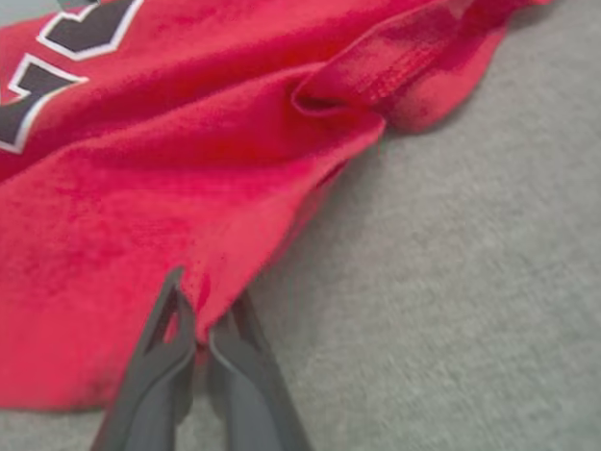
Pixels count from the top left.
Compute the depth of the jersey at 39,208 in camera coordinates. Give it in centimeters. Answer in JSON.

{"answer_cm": 13.2}

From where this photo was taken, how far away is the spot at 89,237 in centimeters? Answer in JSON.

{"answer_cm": 13.1}

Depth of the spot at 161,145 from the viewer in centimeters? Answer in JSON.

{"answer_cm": 13.9}

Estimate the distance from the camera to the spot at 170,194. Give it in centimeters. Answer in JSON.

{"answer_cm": 13.9}

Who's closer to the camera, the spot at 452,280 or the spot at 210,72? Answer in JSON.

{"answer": "spot at 452,280"}

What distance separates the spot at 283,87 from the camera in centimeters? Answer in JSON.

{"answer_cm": 13.8}

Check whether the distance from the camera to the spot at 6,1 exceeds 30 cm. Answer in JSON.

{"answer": true}

